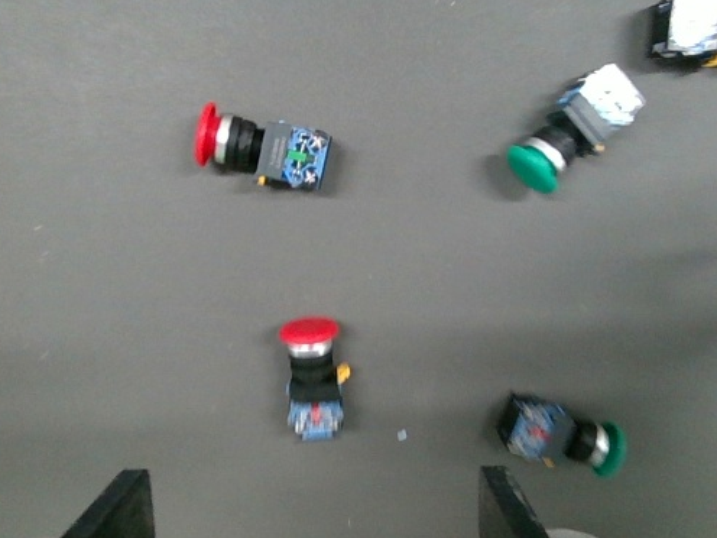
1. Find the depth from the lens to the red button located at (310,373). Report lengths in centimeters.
About 35.9 cm.
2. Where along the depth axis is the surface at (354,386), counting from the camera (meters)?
About 0.392 m.
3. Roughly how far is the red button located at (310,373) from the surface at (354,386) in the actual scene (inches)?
About 1.8 in.
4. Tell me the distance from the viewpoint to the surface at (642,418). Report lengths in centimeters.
About 40.9 cm.
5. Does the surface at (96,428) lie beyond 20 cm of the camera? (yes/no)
Yes.
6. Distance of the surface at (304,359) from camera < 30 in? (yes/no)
Yes.
